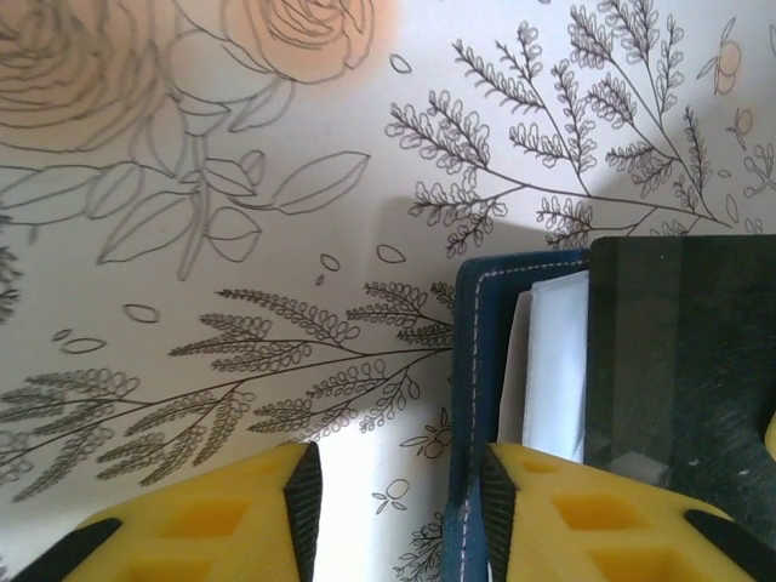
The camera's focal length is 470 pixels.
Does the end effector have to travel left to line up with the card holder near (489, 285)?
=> No.
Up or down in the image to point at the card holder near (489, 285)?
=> Up.
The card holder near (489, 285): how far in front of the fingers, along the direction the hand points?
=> 1.3 centimeters.
